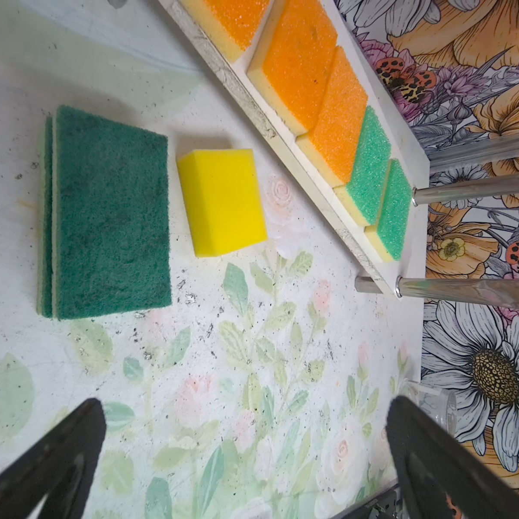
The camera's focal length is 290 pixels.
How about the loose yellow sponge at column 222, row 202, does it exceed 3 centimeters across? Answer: Yes
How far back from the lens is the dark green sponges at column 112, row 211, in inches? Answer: Its depth is about 7.2 inches.
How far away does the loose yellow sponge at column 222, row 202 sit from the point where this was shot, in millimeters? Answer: About 257 millimeters.
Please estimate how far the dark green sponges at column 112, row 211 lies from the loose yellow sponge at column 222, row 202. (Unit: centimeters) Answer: About 9.9 centimeters.
